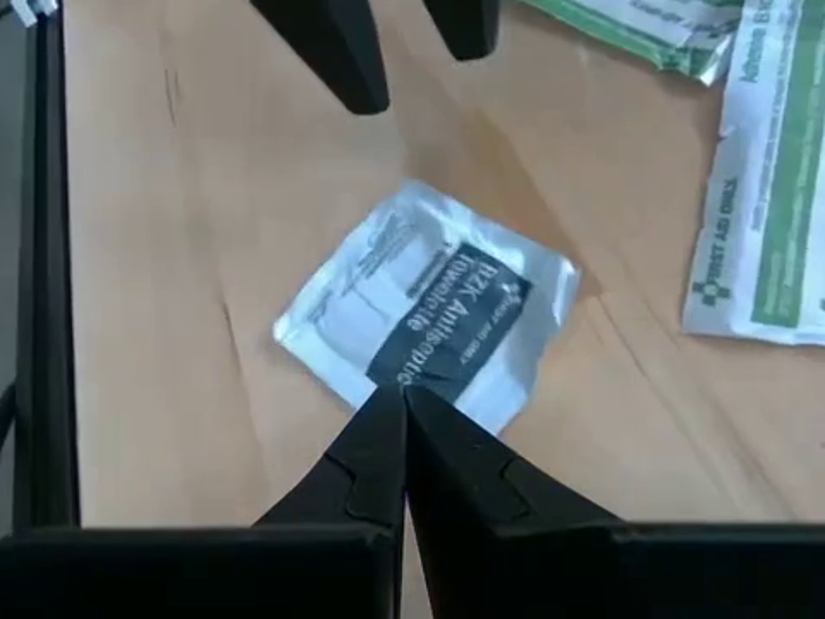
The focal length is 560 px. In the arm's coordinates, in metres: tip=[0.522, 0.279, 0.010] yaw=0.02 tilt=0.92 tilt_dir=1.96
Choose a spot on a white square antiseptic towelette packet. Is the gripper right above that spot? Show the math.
White square antiseptic towelette packet: at (435, 306)
Where the gripper would land: (419, 411)
Offset right in the picture ~ 0.006 m
Offset up in the picture ~ 0.020 m
Picture right, in the arm's axes = (cos(yaw), sin(yaw)) = (cos(0.02), sin(0.02)) = (1.000, 0.020)
Picture up, in the arm's axes = (-sin(yaw), cos(yaw)) = (-0.020, 1.000)
Move = offset right * picture right + offset up * picture up = 0.006 * (1.000, 0.020) + 0.020 * (-0.020, 1.000) = (0.006, 0.020) m
New position = tip + move = (0.522, 0.279) + (0.006, 0.020) = (0.528, 0.299) m
Length of the move = sqrt(0.006**2 + 0.020**2) = 0.021 m
Lined up (within 0.02 m)? 0.021 >= 0.02, so no
